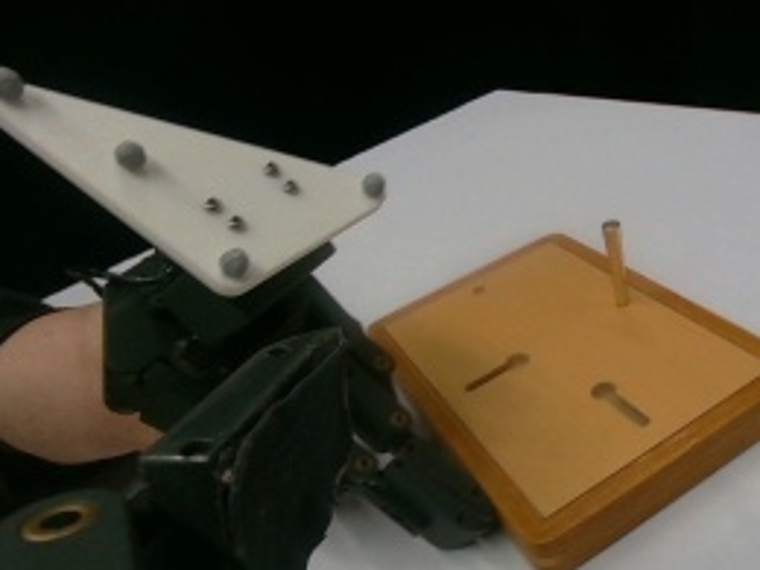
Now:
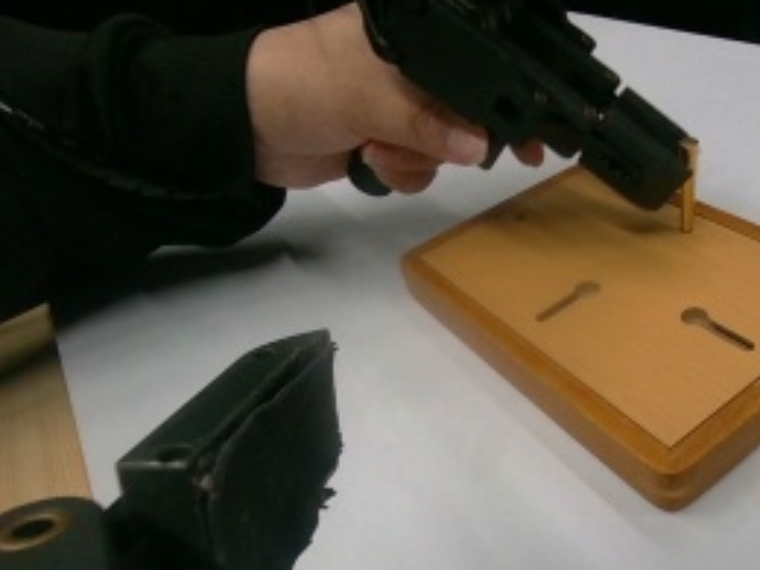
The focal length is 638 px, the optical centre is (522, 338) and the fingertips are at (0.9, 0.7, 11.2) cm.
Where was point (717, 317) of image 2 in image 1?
[624, 392]
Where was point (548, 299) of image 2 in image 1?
[480, 370]
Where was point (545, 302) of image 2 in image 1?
[477, 373]
